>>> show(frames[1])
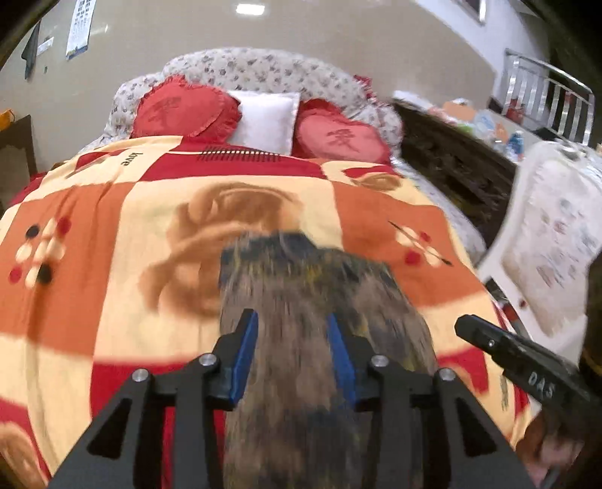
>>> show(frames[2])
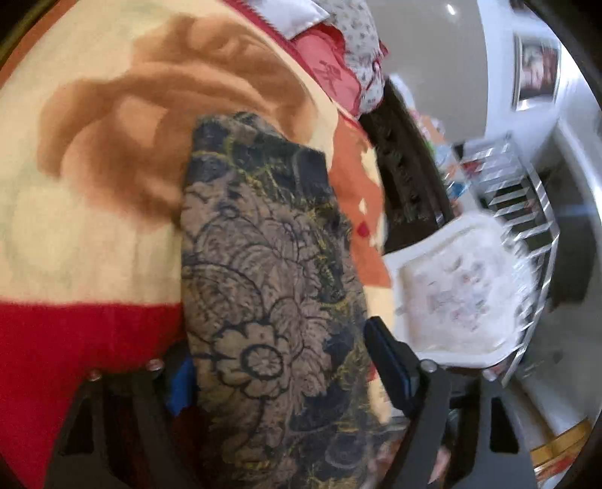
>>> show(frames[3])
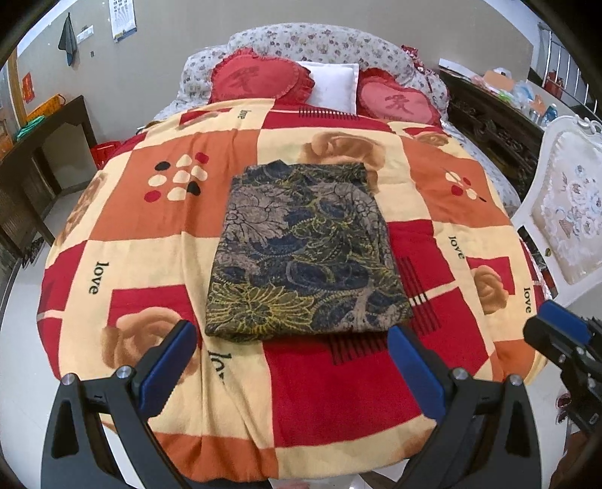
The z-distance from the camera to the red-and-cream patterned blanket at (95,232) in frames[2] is 7 centimetres.
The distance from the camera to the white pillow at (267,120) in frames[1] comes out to 68 centimetres.
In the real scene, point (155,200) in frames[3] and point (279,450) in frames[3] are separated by 39 centimetres, point to point.
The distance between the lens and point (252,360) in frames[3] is 22 centimetres.
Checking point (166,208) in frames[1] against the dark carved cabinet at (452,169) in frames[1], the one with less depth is point (166,208) in frames[1].
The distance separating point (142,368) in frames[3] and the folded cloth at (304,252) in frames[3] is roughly 22 centimetres.
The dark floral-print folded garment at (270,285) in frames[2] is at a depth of 10 centimetres.
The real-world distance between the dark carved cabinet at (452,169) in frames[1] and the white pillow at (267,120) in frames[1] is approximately 85 centimetres.
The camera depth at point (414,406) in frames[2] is 6 centimetres.
